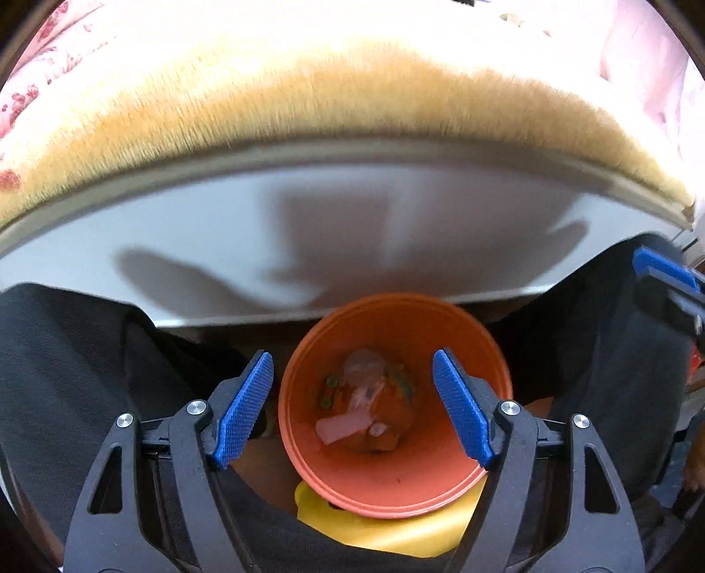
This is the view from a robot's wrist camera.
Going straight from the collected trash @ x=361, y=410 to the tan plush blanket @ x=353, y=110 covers 43.6 centimeters.
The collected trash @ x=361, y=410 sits 42.6 centimeters from the camera.
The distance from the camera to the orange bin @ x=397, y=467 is 32.0 centimeters.
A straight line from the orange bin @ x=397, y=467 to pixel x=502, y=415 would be 33.6 centimeters long.
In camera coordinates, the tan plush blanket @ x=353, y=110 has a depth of 8.8 centimeters.
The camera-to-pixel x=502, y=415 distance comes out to 6.5 centimeters.
